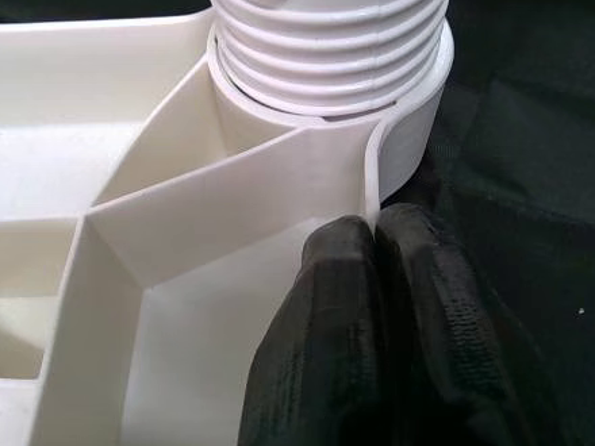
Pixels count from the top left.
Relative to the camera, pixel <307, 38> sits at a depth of 99 mm.
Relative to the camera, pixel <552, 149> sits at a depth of 146 mm.
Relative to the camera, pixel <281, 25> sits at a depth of 98 mm.
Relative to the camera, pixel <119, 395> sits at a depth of 130 mm.
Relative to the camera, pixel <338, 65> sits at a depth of 103 mm.
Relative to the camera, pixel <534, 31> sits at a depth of 166 mm.
